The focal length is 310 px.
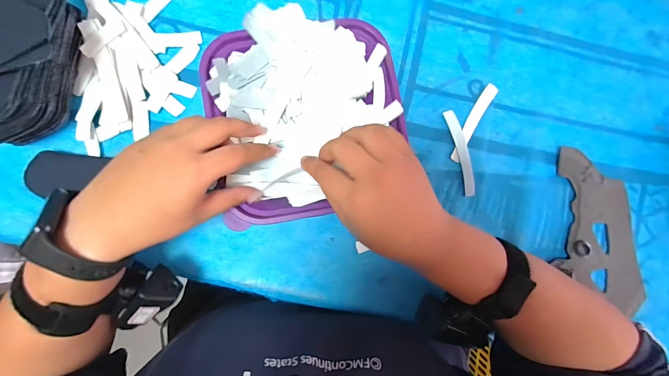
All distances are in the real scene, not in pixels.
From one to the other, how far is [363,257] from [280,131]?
158mm

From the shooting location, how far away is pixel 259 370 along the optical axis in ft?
0.825

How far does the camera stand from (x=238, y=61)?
0.965ft

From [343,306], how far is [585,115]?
0.371 metres

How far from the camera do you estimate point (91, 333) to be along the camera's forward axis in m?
0.269

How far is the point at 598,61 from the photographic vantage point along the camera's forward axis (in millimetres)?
385

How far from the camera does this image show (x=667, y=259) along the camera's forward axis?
0.377 m

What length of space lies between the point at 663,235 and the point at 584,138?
158 millimetres

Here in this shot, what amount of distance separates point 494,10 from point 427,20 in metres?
0.086

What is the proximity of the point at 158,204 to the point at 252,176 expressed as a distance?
0.093 meters

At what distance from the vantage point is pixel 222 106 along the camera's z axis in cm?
29.2

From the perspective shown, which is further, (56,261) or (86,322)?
(86,322)

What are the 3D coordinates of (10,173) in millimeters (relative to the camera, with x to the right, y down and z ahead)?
(-309, -14, 293)

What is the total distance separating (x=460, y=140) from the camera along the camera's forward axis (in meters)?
0.349

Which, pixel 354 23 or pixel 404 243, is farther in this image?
pixel 354 23

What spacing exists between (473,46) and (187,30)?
1.057 feet

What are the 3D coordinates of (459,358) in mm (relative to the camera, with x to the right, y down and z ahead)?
(192, 262, 473)

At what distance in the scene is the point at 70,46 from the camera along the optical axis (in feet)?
0.956

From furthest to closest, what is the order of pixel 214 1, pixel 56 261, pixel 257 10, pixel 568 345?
pixel 214 1, pixel 257 10, pixel 568 345, pixel 56 261

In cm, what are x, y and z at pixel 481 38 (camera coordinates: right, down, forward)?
(17.4, -17.7, 36.4)

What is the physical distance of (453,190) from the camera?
0.348 metres

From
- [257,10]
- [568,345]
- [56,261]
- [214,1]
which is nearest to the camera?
[56,261]
